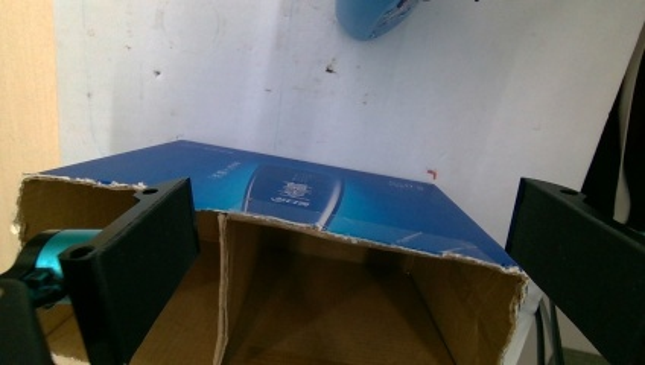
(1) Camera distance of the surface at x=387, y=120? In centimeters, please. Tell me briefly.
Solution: From where the picture was taken, the surface at x=387, y=120 is about 30.3 centimeters away.
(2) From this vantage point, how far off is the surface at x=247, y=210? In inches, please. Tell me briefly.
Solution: The camera sees the surface at x=247, y=210 at a depth of 6.3 inches.
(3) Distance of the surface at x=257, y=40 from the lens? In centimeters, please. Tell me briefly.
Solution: From the lens, the surface at x=257, y=40 is about 28.8 centimeters away.
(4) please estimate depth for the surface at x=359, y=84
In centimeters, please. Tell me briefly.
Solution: In this image, the depth of the surface at x=359, y=84 is roughly 29.6 centimeters.
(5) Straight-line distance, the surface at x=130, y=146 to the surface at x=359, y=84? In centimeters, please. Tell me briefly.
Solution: Measured point to point, the surface at x=130, y=146 and the surface at x=359, y=84 are 22.4 centimeters apart.
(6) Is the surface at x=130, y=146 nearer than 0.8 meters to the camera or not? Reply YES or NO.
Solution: YES
